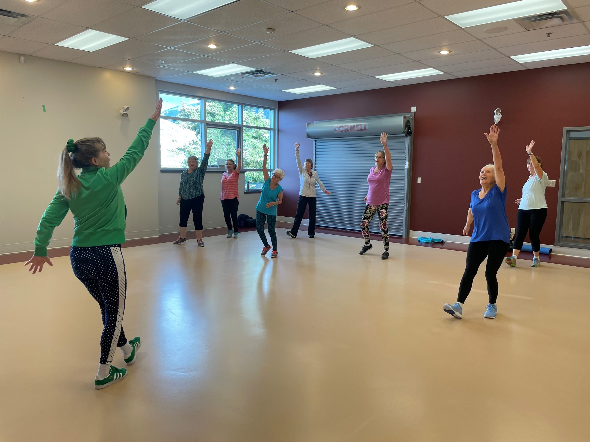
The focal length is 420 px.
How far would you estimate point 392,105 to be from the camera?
870 centimetres

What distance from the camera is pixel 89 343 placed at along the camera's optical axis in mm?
3188

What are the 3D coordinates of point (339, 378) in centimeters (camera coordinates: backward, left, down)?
(-266, -28, 100)

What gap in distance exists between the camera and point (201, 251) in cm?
670

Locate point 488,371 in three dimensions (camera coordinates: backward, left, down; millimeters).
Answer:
(-2777, -1277, 998)

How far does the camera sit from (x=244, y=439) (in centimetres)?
205

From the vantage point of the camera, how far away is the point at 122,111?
24.6 ft

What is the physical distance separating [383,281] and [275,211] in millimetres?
2000

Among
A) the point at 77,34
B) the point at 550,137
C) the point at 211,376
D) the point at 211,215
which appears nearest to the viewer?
the point at 211,376

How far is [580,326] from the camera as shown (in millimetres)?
3629

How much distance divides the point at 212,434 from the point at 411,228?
718cm

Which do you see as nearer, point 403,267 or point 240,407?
point 240,407

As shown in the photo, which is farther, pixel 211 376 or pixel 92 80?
pixel 92 80

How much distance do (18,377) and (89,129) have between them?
544cm

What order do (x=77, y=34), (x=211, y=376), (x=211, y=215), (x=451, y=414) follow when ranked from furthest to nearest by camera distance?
(x=211, y=215) → (x=77, y=34) → (x=211, y=376) → (x=451, y=414)

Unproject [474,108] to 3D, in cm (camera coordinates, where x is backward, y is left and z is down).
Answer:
(-763, -326, -205)

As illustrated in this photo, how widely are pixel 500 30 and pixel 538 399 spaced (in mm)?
4447

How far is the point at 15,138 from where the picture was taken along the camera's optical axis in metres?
6.30

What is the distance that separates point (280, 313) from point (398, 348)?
1.15 meters

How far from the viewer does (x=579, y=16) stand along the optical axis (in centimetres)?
469

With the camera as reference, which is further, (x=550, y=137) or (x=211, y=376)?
(x=550, y=137)

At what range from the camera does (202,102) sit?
358 inches

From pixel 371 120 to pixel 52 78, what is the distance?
584cm
